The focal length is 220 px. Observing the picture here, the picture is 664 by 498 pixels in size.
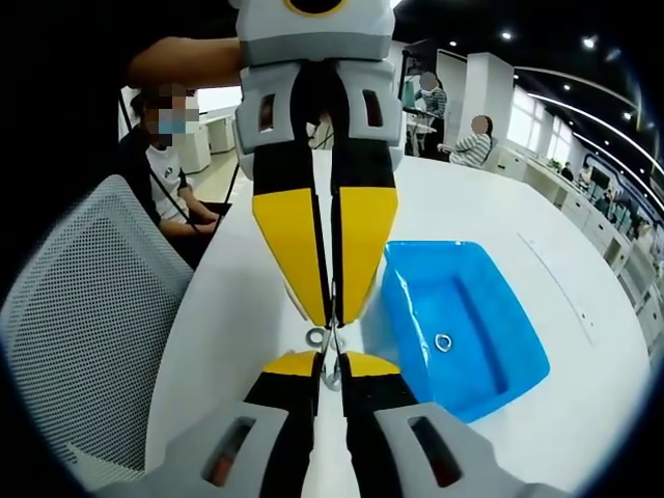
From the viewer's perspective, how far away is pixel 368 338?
7.20 inches

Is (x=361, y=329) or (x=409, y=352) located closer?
(x=409, y=352)

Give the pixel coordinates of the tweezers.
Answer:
(331, 336)

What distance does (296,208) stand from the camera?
0.231 ft

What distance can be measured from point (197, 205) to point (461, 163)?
200.6 centimetres

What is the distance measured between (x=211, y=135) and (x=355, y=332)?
418.4 centimetres

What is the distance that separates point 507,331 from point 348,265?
192 millimetres

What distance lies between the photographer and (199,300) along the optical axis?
0.199 metres

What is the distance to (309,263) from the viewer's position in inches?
2.75

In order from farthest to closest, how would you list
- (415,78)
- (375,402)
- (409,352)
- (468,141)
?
(468,141) → (415,78) → (409,352) → (375,402)

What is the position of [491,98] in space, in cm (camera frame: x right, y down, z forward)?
(276.7, -273.3, 233.5)

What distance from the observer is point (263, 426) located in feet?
0.148

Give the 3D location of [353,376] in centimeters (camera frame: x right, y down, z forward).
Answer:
(0.8, 5.1, 8.1)

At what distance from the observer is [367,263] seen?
0.072 meters

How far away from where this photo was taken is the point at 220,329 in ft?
0.582

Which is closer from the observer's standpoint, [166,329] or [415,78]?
[166,329]

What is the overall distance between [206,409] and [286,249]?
0.515ft

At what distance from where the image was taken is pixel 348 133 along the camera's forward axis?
77mm
